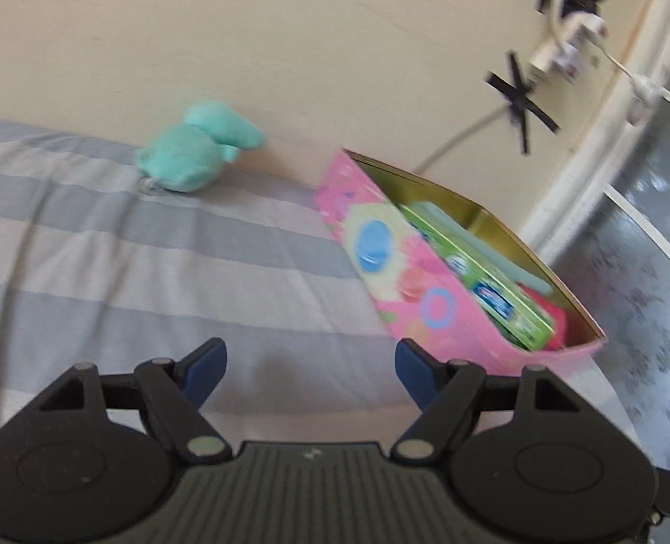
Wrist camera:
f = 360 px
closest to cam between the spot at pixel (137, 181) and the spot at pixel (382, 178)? The spot at pixel (137, 181)
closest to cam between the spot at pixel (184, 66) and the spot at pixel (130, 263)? The spot at pixel (130, 263)
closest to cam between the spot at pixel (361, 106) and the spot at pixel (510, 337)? The spot at pixel (510, 337)
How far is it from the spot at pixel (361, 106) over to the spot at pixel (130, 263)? Roughly 32.5 cm
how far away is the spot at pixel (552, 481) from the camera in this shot Roughly 4.8 cm
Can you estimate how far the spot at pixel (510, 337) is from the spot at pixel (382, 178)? Roughly 25.5 cm
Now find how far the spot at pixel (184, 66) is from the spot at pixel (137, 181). Roughly 13.5 cm
